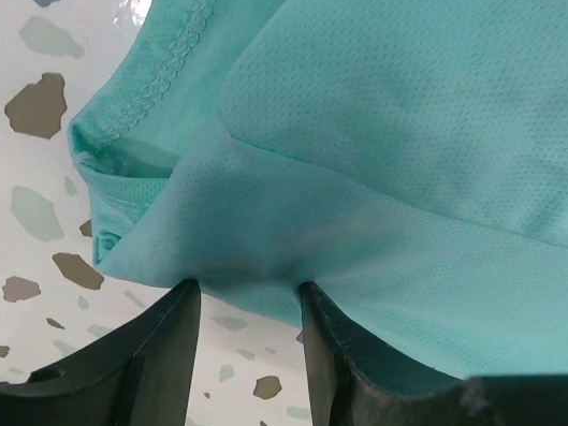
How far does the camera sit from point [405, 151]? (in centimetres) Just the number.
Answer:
11.2
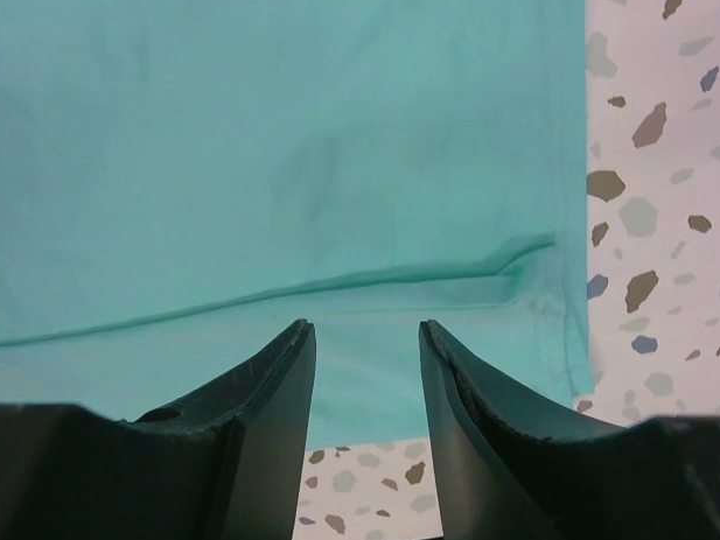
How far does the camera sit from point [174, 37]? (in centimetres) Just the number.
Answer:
22.3
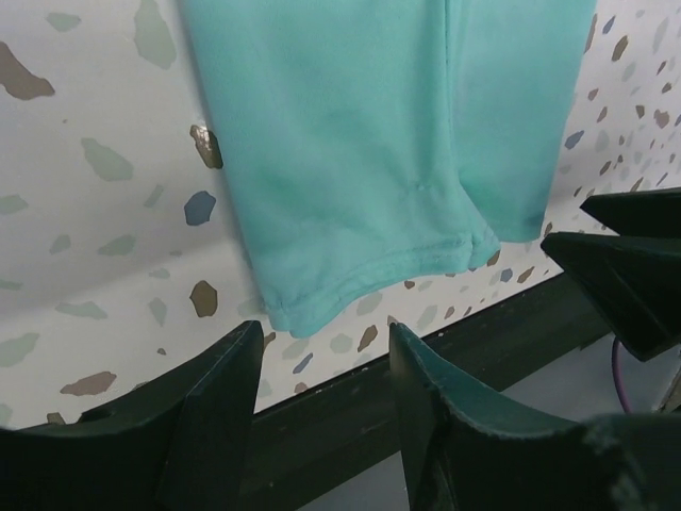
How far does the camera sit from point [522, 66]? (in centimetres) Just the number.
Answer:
23.0
